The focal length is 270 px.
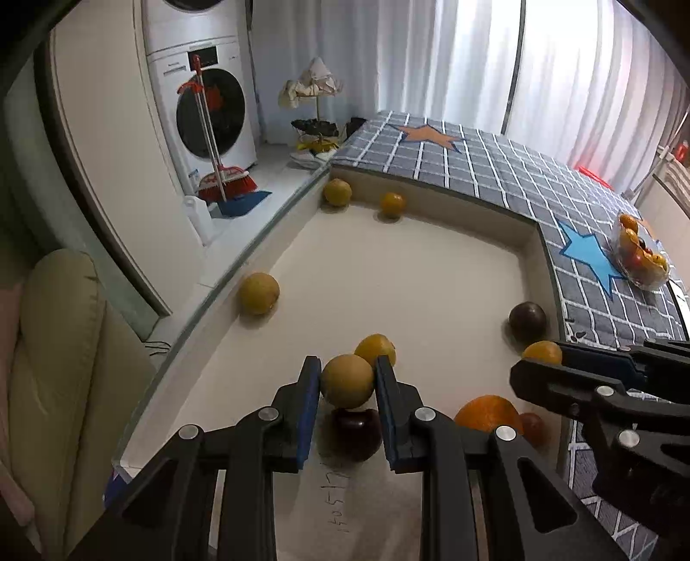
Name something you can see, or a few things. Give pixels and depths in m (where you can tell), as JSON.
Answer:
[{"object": "yellow fruit", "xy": [375, 348]}, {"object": "yellow-brown fruit", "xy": [258, 294], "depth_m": 0.154}, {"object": "dark red fruit", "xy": [355, 434], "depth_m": 0.105}, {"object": "round tan fruit", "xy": [347, 381], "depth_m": 0.102}, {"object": "clear bowl", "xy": [647, 283]}, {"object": "tray", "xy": [431, 276], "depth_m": 0.191}]

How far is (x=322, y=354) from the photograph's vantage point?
15.1cm

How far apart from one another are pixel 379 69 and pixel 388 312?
1.546 meters

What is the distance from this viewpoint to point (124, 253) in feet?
1.859

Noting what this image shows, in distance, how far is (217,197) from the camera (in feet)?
3.493

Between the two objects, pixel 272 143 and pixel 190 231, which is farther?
pixel 272 143

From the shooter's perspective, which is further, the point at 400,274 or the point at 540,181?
the point at 540,181

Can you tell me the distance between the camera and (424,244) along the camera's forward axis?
213 mm

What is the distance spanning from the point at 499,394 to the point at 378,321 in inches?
3.56

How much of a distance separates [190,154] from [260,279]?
122.7 centimetres

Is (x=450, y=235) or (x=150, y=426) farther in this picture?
(x=450, y=235)

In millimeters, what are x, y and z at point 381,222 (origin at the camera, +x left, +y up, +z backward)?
(-30, 64, -228)

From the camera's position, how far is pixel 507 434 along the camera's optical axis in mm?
62

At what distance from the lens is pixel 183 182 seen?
1011 mm

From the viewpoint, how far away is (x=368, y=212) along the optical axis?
23.8 centimetres

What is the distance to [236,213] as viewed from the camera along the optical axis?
115.5 cm

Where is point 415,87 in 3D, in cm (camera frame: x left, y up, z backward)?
(-37.9, 115.5, -111.8)

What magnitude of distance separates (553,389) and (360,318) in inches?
4.68
